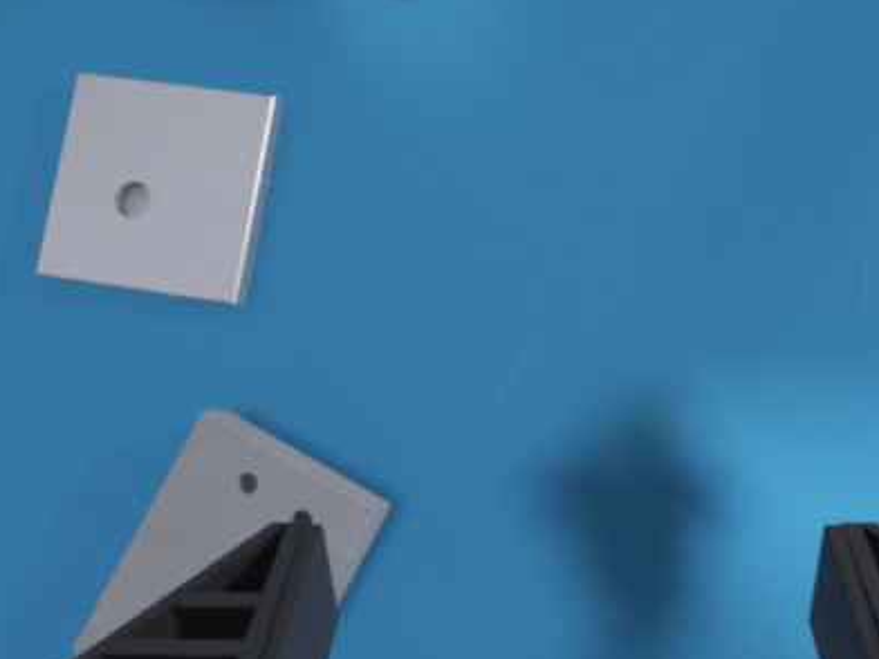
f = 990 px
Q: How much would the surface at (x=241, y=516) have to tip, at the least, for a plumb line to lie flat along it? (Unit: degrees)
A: Roughly 90 degrees.
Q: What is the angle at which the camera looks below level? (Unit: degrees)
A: Roughly 77 degrees.
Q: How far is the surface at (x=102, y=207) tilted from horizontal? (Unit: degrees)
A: Roughly 0 degrees.
